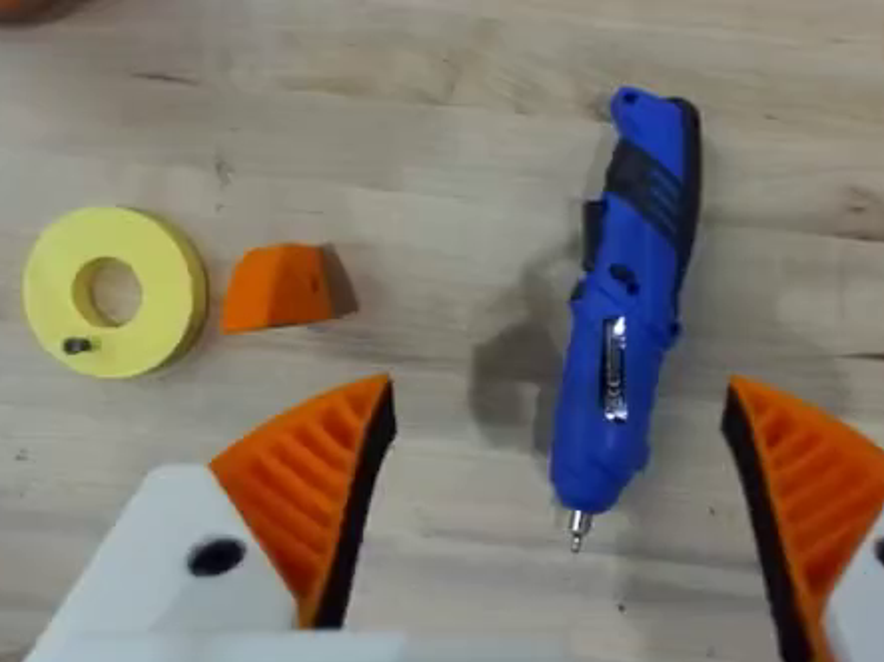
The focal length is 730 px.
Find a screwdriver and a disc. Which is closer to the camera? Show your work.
Screwdriver: pixel (619, 310), depth ≈ 34.7 cm
Disc: pixel (112, 292), depth ≈ 39.2 cm
Depths: 34.7 < 39.2
Answer: screwdriver
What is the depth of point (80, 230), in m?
0.38
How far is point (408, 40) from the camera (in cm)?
38.0
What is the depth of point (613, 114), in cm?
35.8
